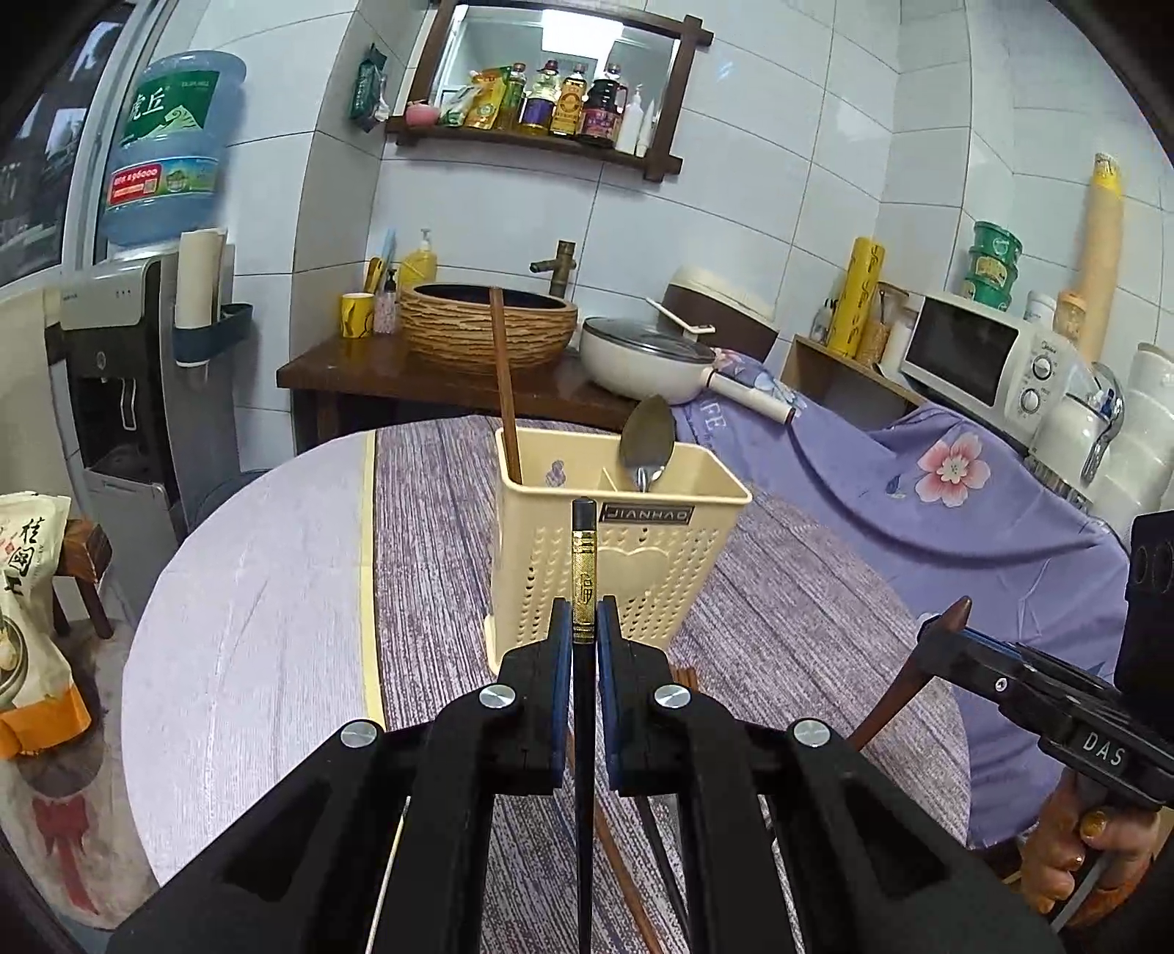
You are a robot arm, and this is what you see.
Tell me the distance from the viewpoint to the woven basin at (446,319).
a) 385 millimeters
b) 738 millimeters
b
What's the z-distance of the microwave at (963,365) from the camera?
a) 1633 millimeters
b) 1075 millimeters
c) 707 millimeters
c
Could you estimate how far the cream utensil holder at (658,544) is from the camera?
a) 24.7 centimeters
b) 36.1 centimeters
a
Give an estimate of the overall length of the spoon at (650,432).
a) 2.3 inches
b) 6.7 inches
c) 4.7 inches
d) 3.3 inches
a
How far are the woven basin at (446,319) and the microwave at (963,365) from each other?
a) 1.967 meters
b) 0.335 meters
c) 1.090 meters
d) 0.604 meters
c
